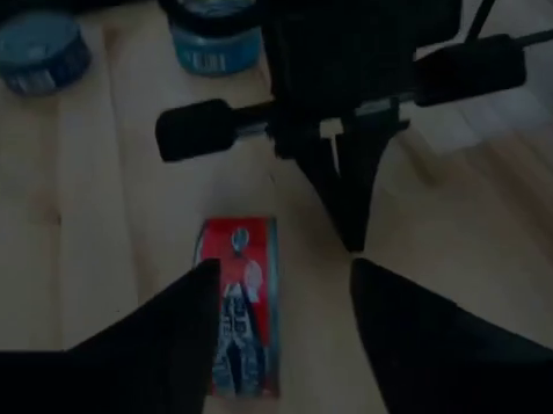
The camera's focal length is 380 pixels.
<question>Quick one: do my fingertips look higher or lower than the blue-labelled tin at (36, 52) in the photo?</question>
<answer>lower</answer>
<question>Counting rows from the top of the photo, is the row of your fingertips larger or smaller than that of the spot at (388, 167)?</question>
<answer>larger</answer>
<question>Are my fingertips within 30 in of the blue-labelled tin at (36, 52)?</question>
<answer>yes</answer>
